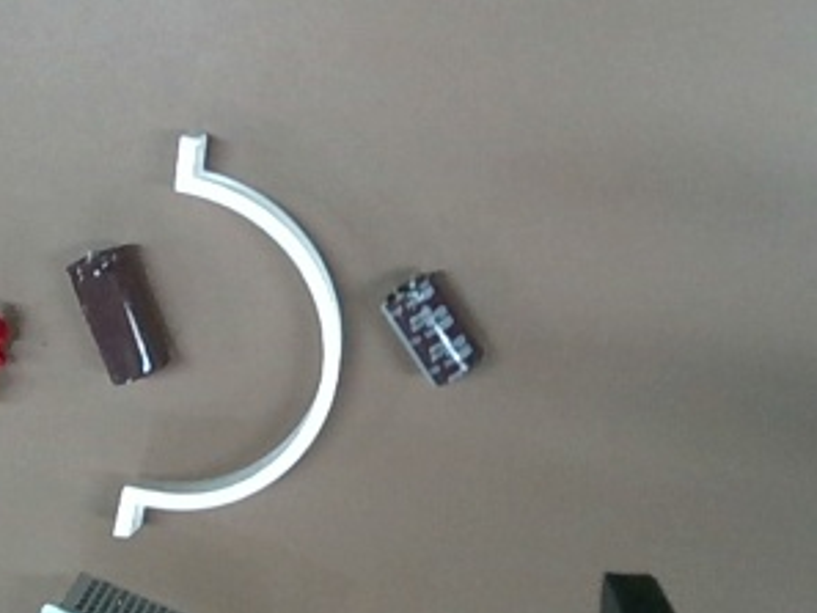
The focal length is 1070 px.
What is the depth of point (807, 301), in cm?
50.5
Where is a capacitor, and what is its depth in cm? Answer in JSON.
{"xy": [116, 314], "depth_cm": 50.3}
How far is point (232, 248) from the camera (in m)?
0.517
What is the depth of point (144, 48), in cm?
50.5
